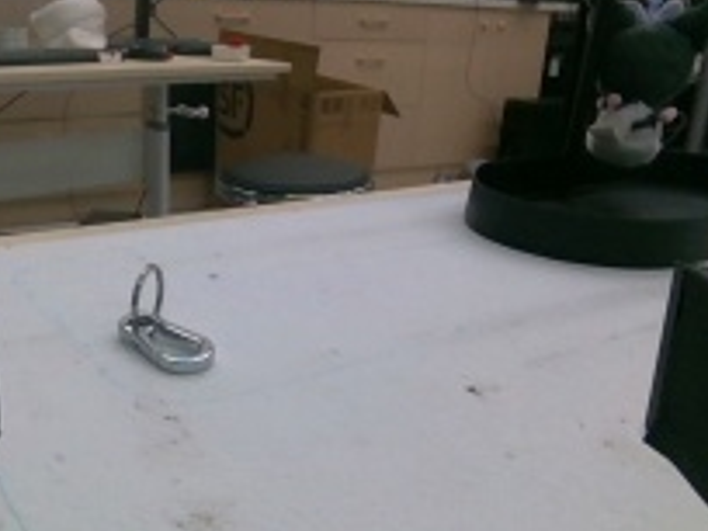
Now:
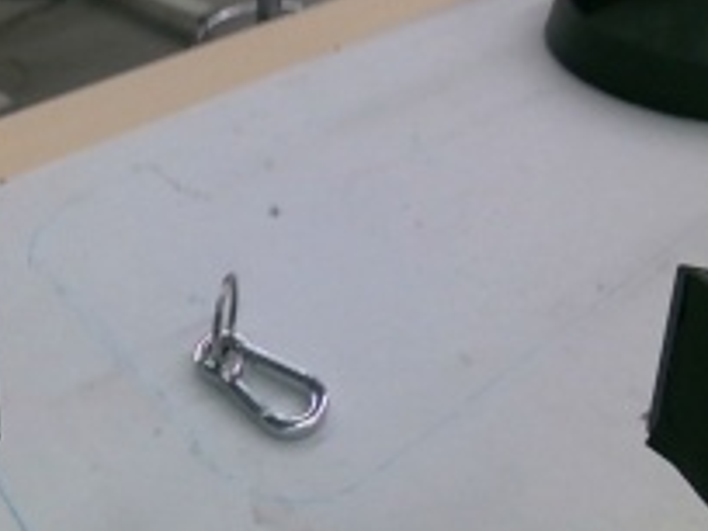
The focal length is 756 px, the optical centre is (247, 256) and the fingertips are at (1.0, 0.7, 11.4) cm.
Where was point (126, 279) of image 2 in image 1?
[83, 294]
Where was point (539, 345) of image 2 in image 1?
[397, 350]
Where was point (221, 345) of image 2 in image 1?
[139, 320]
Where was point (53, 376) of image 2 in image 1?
[8, 331]
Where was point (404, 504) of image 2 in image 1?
[255, 409]
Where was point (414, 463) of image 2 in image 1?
[272, 392]
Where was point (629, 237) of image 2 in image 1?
[491, 308]
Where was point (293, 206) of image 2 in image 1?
[229, 274]
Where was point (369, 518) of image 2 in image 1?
[225, 413]
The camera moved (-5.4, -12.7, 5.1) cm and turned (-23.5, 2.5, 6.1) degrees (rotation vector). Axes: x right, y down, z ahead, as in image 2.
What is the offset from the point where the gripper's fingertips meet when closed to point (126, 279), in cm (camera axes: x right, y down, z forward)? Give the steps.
Same point in image 1: (83, 294)
Lens distortion: small
With the camera's turn undone = (83, 294) rotated by (23.5, -2.5, -6.1) degrees = (24, -8)
Disparity in y = -8 − 279 = -287 px
Pixels from centre = -8 − 256 = -264 px
Depth = (focal length × move down − pixels from centre × move ahead) / disparity = (756 × (-12.7) − (-264) × 5.1) / (-287) = (-9601.2 − (-1346.4)) / (-287) = -8254.8 / (-287) = 28.8 cm
Right of the camera = (x − centre x) × depth / focal length = (126 − 247) × 28.8 / 756 = -4.6 cm
Down from the camera = (y − centre y) × depth / focal length = (279 − 256) × 28.8 / 756 = 0.9 cm
Offset = (right, down, depth) − fingertips = (-4.6, 0.9, 28.8) − (1.0, 0.7, 11.4) = (-5.6, 0.2, 17.4) cm
Between the fingers? no
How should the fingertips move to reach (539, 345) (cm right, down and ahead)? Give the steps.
Same point in image 1: (397, 350)
Lens distortion: small
With the camera's turn undone = (397, 350) rotated by (23.5, -2.5, -6.1) degrees = (360, 19)
Disparity in y = 19 − 345 = -326 px
Pixels from centre = 19 − 256 = -237 px
Depth = (focal length × move down − pixels from centre × move ahead) / disparity = (756 × (-12.7) − (-237) × 5.1) / (-326) = (-9601.2 − (-1208.7)) / (-326) = -8392.5 / (-326) = 25.7 cm
Right of the camera = (x − centre x) × depth / focal length = (539 − 247) × 25.7 / 756 = 9.9 cm
Down from the camera = (y − centre y) × depth / focal length = (345 − 256) × 25.7 / 756 = 3.0 cm
Offset = (right, down, depth) − fingertips = (9.9, 3.0, 25.7) − (1.0, 0.7, 11.4) = (8.9, 2.3, 14.3) cm
Between the fingers? no
